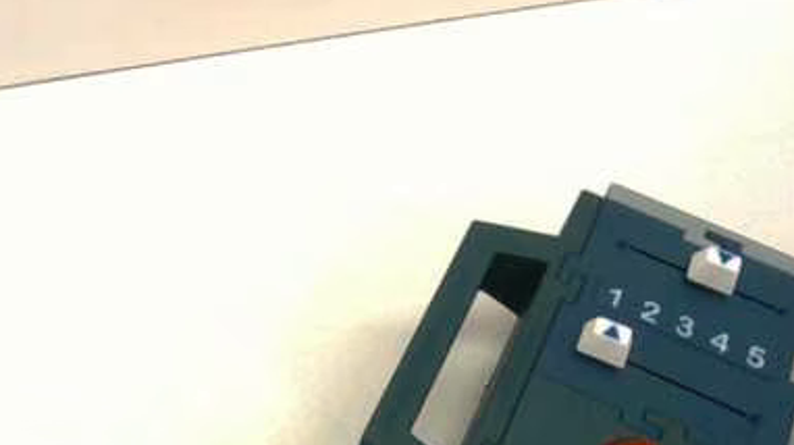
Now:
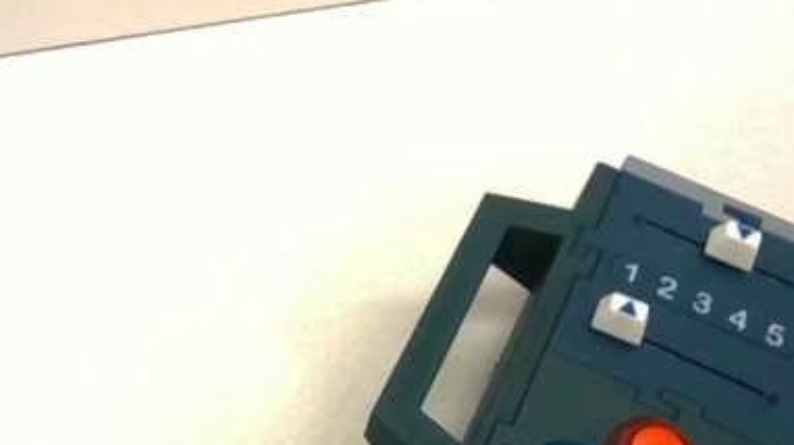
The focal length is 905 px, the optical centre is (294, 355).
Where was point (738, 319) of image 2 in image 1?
[720, 341]
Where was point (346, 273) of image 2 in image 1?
[338, 298]
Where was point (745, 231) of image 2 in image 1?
[725, 257]
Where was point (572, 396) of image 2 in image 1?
[558, 417]
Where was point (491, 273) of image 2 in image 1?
[479, 298]
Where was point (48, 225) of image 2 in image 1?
[47, 253]
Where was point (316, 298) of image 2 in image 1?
[310, 323]
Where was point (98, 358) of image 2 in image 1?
[96, 383]
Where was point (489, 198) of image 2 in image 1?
[477, 225]
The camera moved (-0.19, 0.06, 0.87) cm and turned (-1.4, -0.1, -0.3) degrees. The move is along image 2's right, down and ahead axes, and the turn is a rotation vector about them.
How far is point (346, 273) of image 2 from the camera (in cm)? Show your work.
Match in image 1: (338, 298)
Lens distortion: small
Without the rotation = (338, 298) rotated by (1.4, 0.1, 0.3) degrees = (340, 276)
Disparity in x = 340 − 346 = -6 px, too small to triangulate
Depth by eye ≈ 45.2 cm
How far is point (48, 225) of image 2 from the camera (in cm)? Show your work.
Match in image 1: (47, 253)
Lens distortion: small
Without the rotation = (47, 253) rotated by (1.4, 0.1, 0.3) degrees = (49, 229)
Disparity in y = 229 − 225 = 4 px, too small to triangulate
Depth by eye ≈ 45.4 cm
